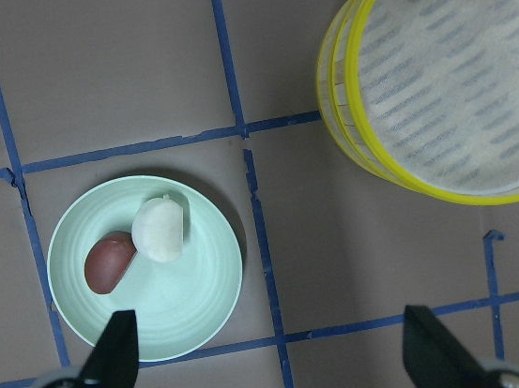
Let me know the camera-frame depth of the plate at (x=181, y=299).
It's about 19 inches away.
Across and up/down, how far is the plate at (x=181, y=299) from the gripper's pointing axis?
Move the gripper 3 inches to the left and 5 inches down.
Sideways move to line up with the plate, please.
About 3 inches to the left.
